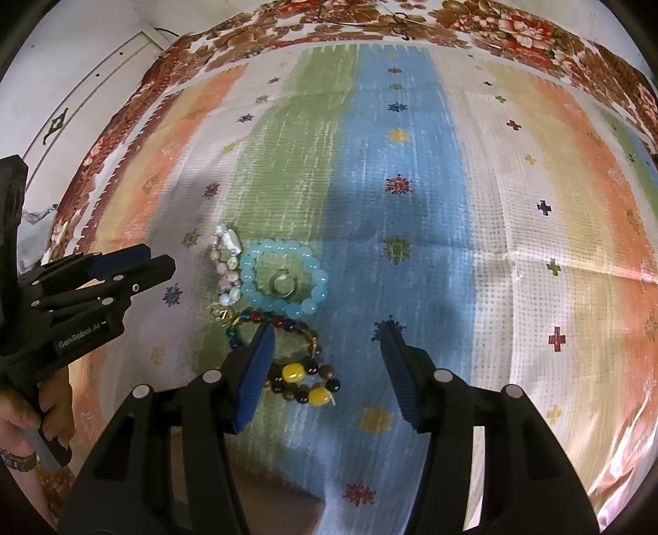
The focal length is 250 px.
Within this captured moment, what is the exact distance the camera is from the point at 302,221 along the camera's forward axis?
0.665 feet

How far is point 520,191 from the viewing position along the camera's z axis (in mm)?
172

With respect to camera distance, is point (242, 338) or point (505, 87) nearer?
point (242, 338)

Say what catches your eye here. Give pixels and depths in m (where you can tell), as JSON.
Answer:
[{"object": "striped cloth", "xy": [472, 173], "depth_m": 0.186}, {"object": "blue bracelet", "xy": [284, 277]}, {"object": "dark beads", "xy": [304, 375], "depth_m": 0.150}]

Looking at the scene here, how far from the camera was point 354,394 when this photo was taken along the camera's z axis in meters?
0.148

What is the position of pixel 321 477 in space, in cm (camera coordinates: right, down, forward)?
(-0.5, 14.4, 12.8)

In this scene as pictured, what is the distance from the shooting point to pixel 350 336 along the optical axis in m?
0.164

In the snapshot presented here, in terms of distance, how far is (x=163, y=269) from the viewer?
0.146 m

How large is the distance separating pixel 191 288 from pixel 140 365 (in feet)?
0.323

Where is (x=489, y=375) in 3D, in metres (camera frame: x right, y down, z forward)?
(0.107, 0.072, 0.132)

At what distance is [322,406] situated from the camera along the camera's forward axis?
149mm

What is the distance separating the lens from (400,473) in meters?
0.118

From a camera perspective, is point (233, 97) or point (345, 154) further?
point (233, 97)

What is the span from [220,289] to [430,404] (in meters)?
0.182

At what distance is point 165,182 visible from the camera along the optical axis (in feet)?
0.883

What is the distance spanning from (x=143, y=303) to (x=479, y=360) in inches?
11.72

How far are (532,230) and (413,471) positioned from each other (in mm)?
204

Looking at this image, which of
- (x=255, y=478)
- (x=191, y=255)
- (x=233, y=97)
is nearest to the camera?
(x=255, y=478)
